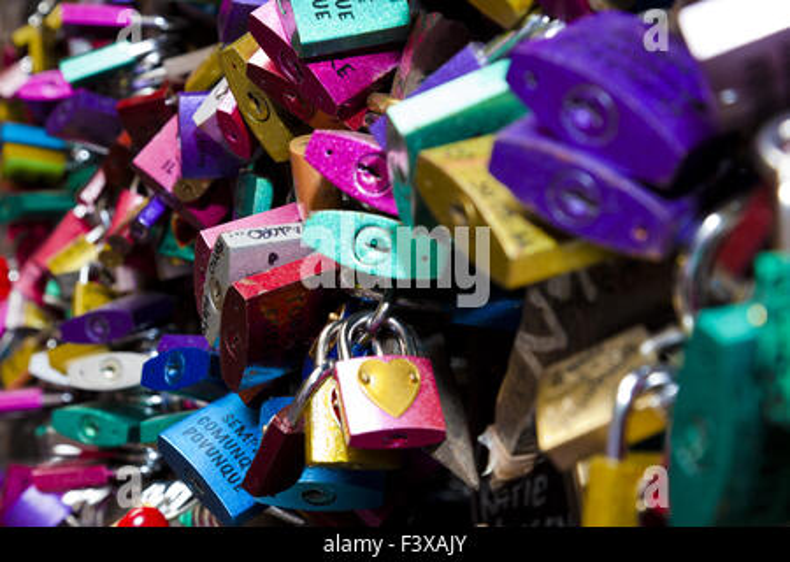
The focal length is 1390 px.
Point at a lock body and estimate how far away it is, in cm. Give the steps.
Location: (587, 194)
Edges: (494, 148), (676, 239)
Apparent size = sqrt((676 - 494)**2 + (239 - 148)**2) = 203 px
Real size ~ 4.0 cm
Depth = focal length * real size / apparent size = 1390 * 4.0 / 203 = 27.4 cm
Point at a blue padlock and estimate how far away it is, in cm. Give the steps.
Location: (325, 482)
Edges: (260, 420), (374, 508)
Apparent size = sqrt((374 - 260)**2 + (508 - 420)**2) = 144 px
Real size ~ 3.7 cm
Depth = focal length * real size / apparent size = 1390 * 3.7 / 144 = 35.7 cm
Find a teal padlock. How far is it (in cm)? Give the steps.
Location: (445, 127)
Edges: (392, 180), (509, 62)
Apparent size = sqrt((509 - 392)**2 + (180 - 62)**2) = 166 px
Real size ~ 3.7 cm
Depth = focal length * real size / apparent size = 1390 * 3.7 / 166 = 31.0 cm
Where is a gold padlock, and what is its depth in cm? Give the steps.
Location: (497, 211)
Edges: (420, 153), (564, 273)
Apparent size = sqrt((564 - 420)**2 + (273 - 153)**2) = 187 px
Real size ~ 3.9 cm
Depth = focal length * real size / apparent size = 1390 * 3.9 / 187 = 29.0 cm
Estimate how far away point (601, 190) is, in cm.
27.1
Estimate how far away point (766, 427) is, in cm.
25.6
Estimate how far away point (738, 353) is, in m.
0.25
